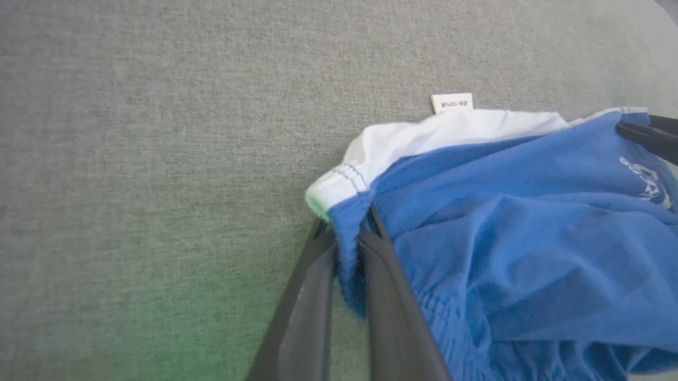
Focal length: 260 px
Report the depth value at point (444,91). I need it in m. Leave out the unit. 0.132
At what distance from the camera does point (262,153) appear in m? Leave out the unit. 0.098
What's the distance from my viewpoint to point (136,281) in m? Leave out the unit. 0.080
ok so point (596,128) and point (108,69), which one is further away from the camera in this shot point (596,128)
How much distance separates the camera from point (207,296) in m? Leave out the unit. 0.086
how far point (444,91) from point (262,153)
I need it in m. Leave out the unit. 0.096
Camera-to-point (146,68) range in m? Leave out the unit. 0.091
